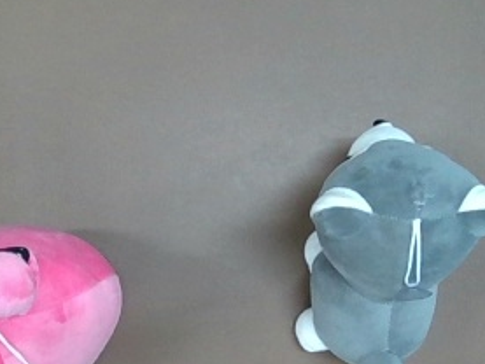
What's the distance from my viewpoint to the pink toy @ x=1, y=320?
approximately 438 millimeters
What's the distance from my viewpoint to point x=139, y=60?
approximately 611 millimeters
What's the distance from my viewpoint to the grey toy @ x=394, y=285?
approximately 481 millimeters
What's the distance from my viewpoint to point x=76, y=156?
approximately 601 millimeters
